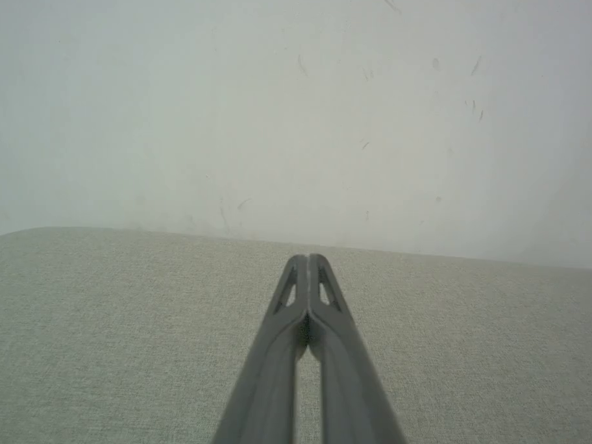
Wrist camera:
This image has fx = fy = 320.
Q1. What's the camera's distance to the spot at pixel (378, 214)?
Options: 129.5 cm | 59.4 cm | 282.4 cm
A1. 59.4 cm

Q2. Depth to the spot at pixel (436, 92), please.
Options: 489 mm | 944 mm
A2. 489 mm

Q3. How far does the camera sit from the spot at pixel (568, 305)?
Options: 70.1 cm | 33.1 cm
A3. 33.1 cm

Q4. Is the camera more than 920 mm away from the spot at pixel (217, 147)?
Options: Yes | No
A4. No

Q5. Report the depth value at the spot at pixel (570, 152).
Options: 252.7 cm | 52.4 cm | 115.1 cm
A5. 52.4 cm

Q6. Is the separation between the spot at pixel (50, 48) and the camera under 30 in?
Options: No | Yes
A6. Yes

